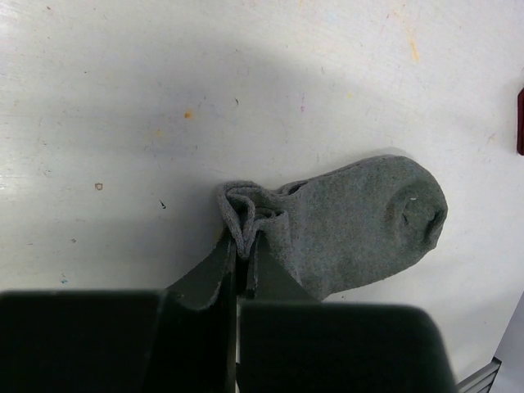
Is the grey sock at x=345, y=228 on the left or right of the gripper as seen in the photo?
right
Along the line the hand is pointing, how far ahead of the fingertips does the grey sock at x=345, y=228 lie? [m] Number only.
0.027
